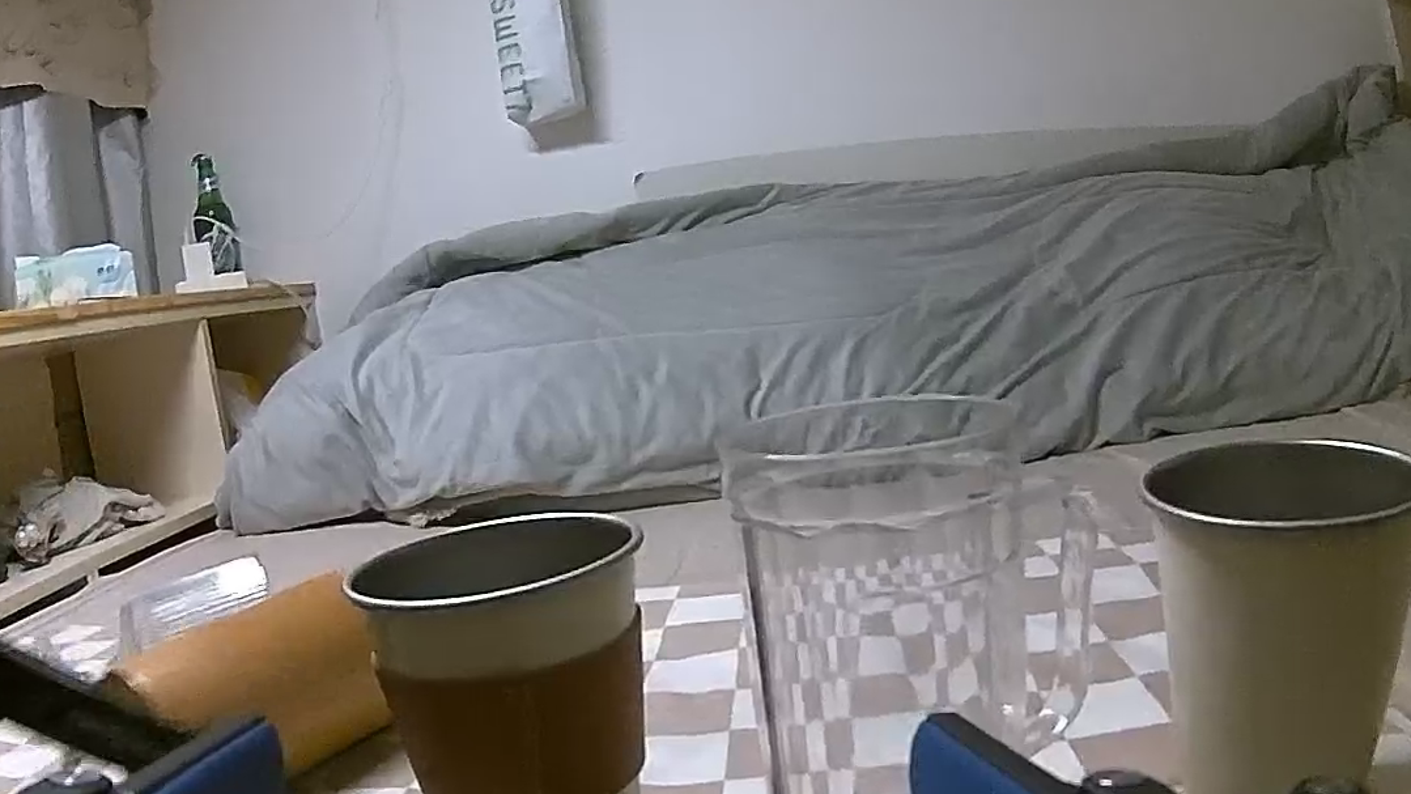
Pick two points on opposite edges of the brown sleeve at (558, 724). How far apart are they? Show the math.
True size ≈ 6.4 cm
Edges: (410, 759), (643, 705)
Size in pixels = √((643 − 410)² + (759 − 705)²) = 239 px
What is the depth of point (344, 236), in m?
1.544
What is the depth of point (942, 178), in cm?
133.5
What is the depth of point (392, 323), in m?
1.252
